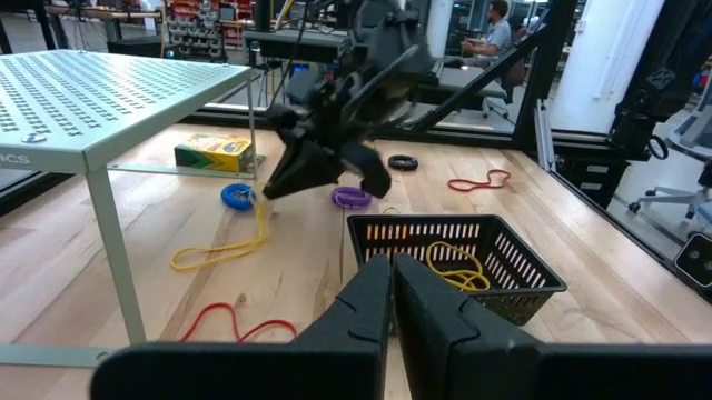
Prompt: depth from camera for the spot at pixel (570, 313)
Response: Somewhere near 32.5 centimeters.

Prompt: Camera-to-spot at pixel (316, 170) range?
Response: The depth is 40.5 centimeters.

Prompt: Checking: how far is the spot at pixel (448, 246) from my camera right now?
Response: The camera is 36.1 centimeters from the spot at pixel (448, 246).

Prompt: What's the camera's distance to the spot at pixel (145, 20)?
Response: The spot at pixel (145, 20) sits about 426.1 centimeters away.

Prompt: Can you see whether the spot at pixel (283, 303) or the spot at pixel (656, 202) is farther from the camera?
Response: I'd go with the spot at pixel (656, 202).

